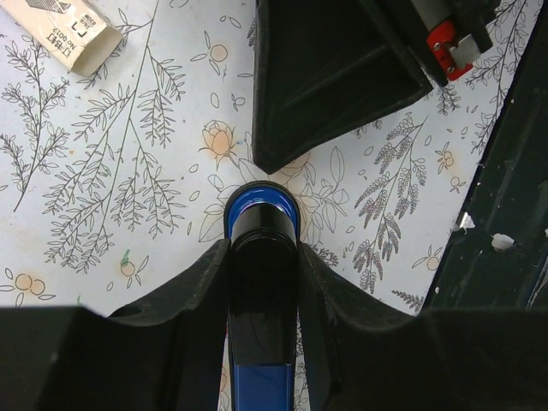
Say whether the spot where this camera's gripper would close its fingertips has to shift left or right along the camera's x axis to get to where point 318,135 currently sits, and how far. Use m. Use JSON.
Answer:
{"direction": "right", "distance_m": 0.022}

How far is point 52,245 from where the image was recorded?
7.36 inches

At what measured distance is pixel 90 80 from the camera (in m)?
0.18

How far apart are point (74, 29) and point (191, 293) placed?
0.483ft

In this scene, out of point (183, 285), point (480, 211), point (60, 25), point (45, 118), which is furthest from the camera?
point (480, 211)

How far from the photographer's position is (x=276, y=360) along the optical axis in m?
0.14

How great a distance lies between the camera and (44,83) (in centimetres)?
17.8

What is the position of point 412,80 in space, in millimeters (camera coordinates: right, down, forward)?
(50, -44, 114)

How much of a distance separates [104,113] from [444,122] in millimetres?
195

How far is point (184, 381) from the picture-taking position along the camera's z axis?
2.68 inches

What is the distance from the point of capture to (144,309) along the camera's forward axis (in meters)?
0.07

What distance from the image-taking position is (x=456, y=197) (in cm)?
20.4

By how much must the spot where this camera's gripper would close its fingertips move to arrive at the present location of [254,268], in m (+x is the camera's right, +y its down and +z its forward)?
(-0.003, 0.004, -0.024)

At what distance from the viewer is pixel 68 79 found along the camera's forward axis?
0.18 metres

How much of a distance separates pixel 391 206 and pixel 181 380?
6.56 inches

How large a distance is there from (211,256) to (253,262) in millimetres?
16

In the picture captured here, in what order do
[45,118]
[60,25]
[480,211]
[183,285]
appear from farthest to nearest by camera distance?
1. [480,211]
2. [45,118]
3. [60,25]
4. [183,285]

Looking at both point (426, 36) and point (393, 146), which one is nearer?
point (426, 36)

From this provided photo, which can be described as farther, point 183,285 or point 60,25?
point 60,25

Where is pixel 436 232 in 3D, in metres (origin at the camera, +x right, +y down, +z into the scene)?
(0.104, 0.015, 0.205)

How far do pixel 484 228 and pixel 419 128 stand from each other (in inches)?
3.02

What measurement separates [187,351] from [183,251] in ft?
0.42

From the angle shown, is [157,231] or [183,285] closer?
[183,285]

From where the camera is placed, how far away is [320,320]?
8.3 cm

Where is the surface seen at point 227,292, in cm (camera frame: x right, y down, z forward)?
(-1.6, 3.3, 13.3)

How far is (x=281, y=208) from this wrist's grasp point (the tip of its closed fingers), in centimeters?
3.3

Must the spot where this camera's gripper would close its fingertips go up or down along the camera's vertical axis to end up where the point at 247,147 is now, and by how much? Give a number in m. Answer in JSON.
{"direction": "up", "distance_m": 0.052}
